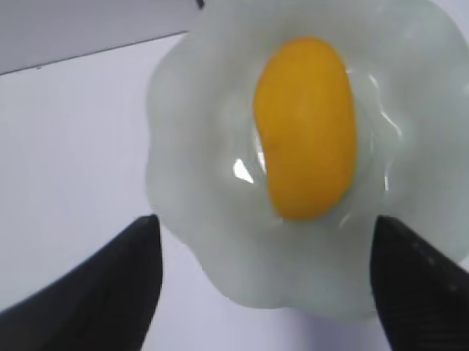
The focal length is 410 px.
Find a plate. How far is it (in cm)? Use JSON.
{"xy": [424, 100], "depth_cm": 26.9}
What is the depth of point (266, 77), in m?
0.27
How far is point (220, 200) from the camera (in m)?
0.27
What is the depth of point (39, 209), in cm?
30.2
